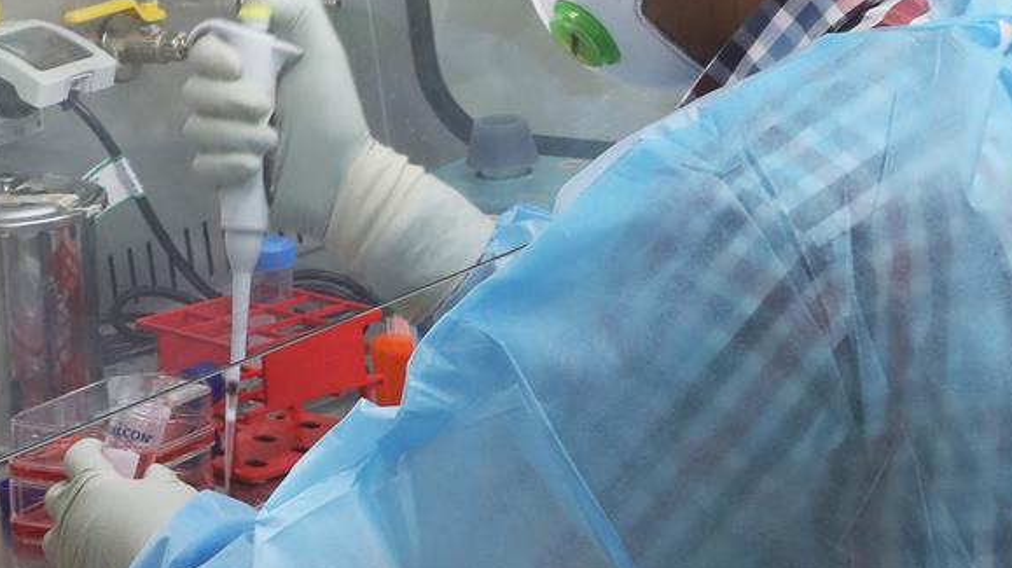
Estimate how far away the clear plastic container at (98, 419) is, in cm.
129.3
